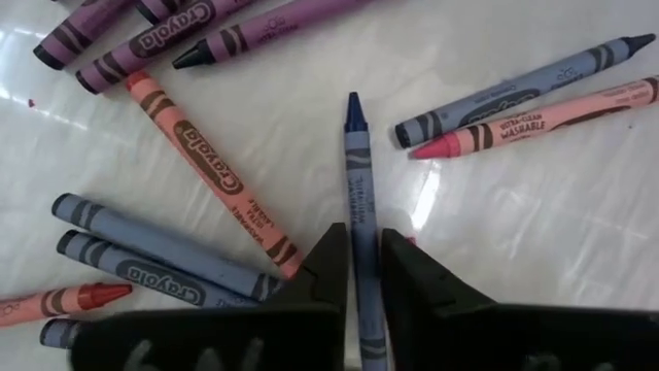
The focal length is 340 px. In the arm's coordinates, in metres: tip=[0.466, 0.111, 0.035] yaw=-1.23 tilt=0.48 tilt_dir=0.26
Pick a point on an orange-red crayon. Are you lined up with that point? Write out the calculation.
Orange-red crayon: at (211, 172)
Where the gripper would land: (361, 243)
Error right in the picture ≈ -0.048 m
Error up in the picture ≈ 0.022 m
Picture right, in the arm's axes = (cos(yaw), sin(yaw)) = (cos(-1.23), sin(-1.23)) = (0.334, -0.942)
Picture up, in the arm's axes = (-sin(yaw), cos(yaw)) = (0.942, 0.334)
Move = error right * picture right + error up * picture up = -0.048 * (0.334, -0.942) + 0.022 * (0.942, 0.334) = (0.005, 0.053) m
New position = tip + move = (0.466, 0.111) + (0.005, 0.053) = (0.471, 0.164) m
Length of the move = sqrt(0.005^2 + 0.053^2) = 0.053 m
Lined up (within 0.02 m)? 0.053 >= 0.02, so no
